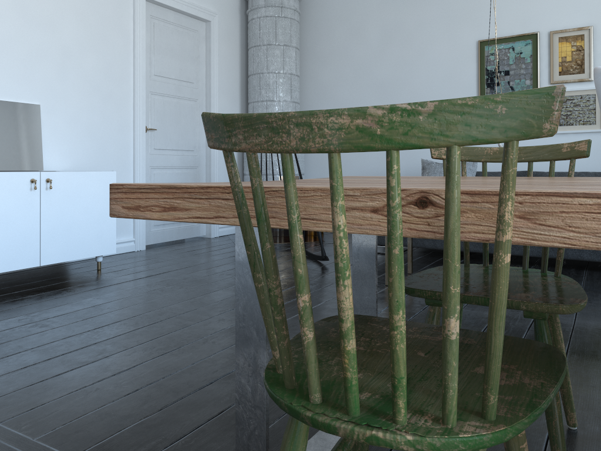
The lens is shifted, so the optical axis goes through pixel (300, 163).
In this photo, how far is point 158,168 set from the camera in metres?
5.06

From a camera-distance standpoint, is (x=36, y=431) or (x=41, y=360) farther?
(x=41, y=360)

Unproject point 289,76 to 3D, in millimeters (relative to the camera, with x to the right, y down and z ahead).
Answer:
(-129, -992, 5845)

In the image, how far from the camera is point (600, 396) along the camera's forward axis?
5.51ft

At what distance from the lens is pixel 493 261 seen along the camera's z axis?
57 cm

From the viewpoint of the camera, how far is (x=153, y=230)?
16.4 ft

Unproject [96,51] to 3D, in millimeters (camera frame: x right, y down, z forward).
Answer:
(-1731, -954, 4387)

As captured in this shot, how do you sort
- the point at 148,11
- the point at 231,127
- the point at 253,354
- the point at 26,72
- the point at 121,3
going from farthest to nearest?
1. the point at 148,11
2. the point at 121,3
3. the point at 26,72
4. the point at 253,354
5. the point at 231,127

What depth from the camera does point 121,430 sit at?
1.47 metres

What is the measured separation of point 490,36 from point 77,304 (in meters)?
4.38

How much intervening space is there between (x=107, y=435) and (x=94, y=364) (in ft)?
1.90

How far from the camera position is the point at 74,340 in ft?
7.39

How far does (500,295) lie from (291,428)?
382 millimetres

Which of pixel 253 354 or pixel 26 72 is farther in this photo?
pixel 26 72

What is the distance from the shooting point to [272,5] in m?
5.77

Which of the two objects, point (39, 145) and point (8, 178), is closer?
point (8, 178)

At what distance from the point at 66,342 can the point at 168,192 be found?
67.8 inches

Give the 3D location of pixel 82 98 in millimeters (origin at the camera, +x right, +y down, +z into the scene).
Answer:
(-1799, -535, 4265)

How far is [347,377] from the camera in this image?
619 millimetres

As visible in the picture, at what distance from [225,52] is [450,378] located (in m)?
5.58

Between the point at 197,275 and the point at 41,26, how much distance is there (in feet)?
7.41

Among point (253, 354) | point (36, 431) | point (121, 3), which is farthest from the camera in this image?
point (121, 3)

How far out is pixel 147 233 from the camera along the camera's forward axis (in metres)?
4.92
